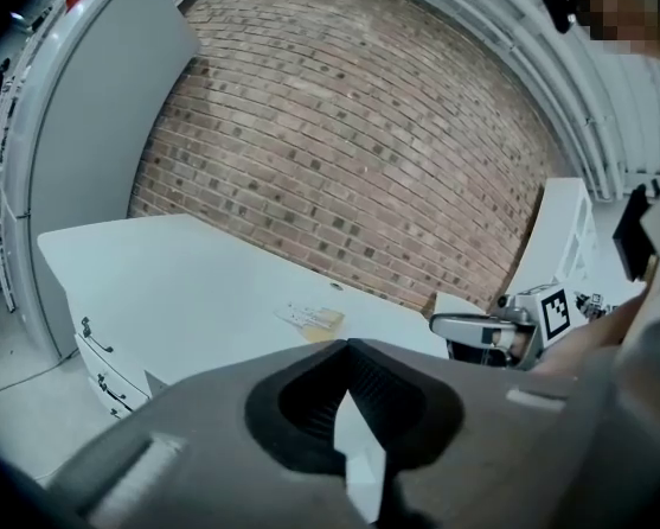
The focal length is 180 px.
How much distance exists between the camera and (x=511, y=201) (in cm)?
72.5

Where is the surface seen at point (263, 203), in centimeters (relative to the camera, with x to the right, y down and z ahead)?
(-27.5, -24.7, 69.4)

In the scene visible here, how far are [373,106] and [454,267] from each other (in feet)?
2.890

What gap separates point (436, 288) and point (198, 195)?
1235mm

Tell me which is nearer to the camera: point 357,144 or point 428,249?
point 357,144

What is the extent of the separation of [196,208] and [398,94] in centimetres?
103.1

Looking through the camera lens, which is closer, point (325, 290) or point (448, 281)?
point (325, 290)

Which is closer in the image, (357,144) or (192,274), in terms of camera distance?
(192,274)

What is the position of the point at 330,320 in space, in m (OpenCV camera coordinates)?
(-0.001, 0.130, 0.405)

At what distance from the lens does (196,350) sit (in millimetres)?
225

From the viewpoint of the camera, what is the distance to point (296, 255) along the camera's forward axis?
2.505 ft

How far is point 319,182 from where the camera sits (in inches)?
26.71

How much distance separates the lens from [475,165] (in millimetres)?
666

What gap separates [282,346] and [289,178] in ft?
2.012

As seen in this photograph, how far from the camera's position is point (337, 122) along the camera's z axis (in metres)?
0.606

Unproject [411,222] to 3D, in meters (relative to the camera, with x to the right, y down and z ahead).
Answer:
(0.368, -0.190, 0.743)

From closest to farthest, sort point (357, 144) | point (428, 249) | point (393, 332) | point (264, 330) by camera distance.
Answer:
1. point (264, 330)
2. point (393, 332)
3. point (357, 144)
4. point (428, 249)

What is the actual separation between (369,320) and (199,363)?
47.1 centimetres

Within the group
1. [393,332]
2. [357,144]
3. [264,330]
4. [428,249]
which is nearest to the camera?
[264,330]

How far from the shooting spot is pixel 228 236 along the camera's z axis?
2.266 ft

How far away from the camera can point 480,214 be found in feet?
2.438

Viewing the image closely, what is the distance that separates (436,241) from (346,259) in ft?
1.488

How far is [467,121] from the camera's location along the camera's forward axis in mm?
594
